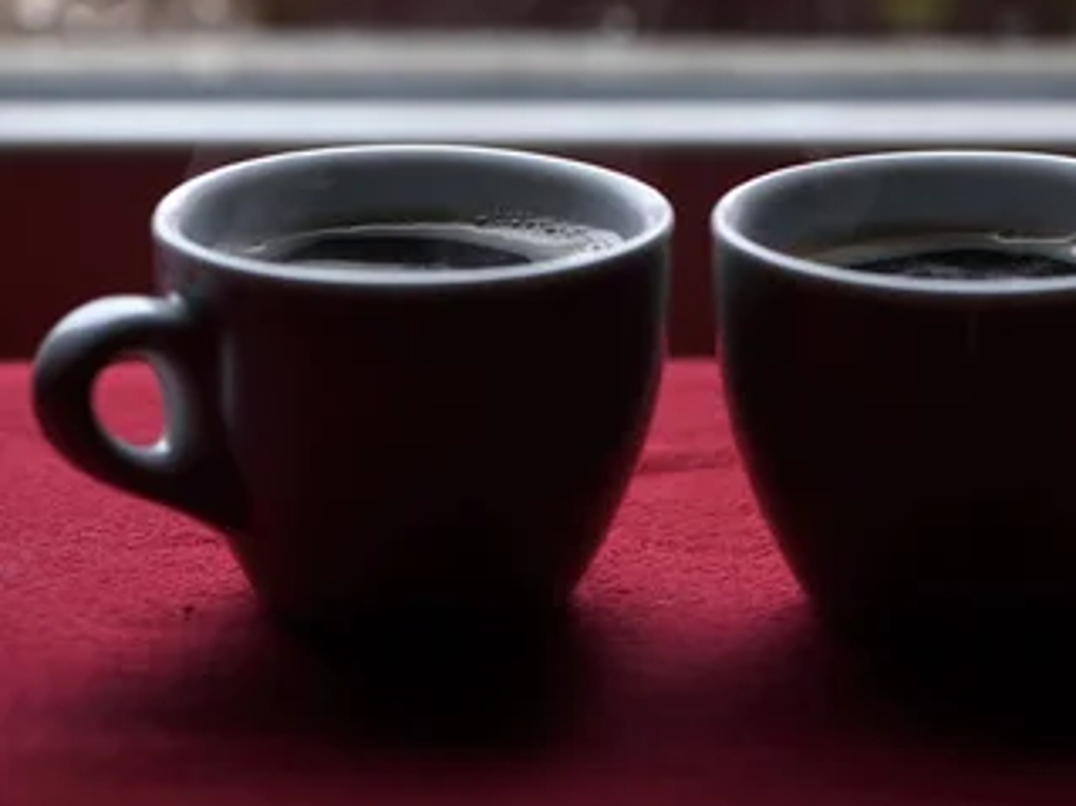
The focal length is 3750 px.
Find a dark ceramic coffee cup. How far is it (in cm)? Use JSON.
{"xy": [386, 382], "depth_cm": 49.2}
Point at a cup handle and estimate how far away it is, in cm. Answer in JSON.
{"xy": [183, 399], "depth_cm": 50.6}
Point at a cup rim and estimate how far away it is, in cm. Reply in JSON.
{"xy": [396, 278], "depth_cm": 49.3}
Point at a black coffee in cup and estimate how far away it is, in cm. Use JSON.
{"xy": [433, 244], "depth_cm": 54.1}
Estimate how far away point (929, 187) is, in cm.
55.1
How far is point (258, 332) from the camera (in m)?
0.50
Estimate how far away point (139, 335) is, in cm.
50.2
